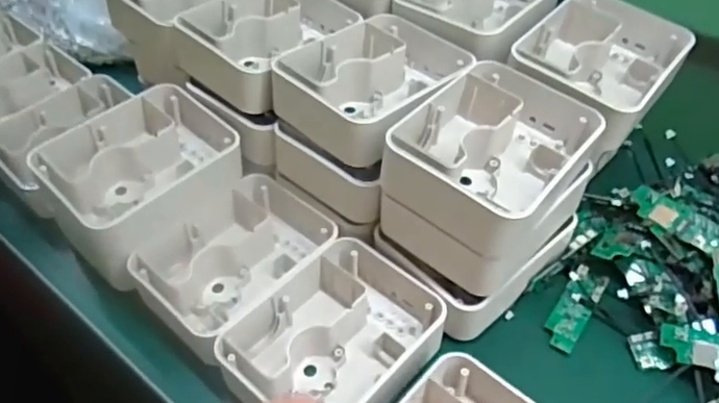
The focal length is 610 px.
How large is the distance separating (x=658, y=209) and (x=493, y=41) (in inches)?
6.76

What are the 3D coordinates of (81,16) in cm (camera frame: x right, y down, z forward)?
(-29.0, -19.4, 63.5)

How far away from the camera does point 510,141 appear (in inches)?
16.69

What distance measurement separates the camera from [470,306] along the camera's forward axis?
15.64 inches

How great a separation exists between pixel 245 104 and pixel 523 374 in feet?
0.880

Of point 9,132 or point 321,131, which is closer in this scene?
point 321,131

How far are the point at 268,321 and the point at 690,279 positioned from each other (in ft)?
0.940

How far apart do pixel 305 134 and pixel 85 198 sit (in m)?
0.162

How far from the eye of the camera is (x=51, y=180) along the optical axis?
0.434m

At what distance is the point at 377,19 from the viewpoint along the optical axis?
48.3 centimetres

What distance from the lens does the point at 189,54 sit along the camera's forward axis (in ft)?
1.521

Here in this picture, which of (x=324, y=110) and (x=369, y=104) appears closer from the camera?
(x=324, y=110)

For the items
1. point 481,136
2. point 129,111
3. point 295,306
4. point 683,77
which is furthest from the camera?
point 683,77

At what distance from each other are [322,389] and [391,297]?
8.3 cm

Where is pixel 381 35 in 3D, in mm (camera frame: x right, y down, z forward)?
(17, -129, 478)

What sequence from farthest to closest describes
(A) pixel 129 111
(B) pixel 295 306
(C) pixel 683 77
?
(C) pixel 683 77, (A) pixel 129 111, (B) pixel 295 306

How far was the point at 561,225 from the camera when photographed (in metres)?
0.432

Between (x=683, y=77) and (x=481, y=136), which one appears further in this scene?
(x=683, y=77)

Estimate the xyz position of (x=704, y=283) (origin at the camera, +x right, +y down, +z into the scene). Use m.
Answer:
(0.231, 0.055, 0.414)

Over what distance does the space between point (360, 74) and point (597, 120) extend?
0.163 metres

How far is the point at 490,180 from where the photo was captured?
0.399 metres

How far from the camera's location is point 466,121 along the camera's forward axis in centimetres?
44.0

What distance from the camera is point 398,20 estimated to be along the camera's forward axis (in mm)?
480
